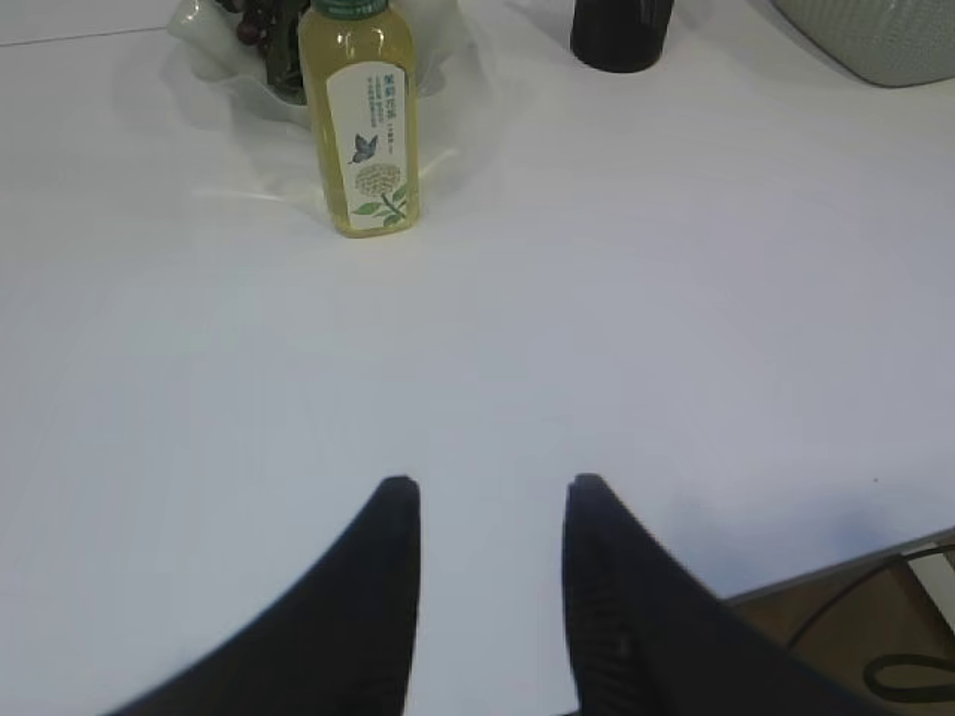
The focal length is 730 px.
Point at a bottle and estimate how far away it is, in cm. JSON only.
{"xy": [360, 133], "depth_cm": 42.6}
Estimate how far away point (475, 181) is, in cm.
53.3
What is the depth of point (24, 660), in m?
0.327
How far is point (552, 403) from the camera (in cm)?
41.7
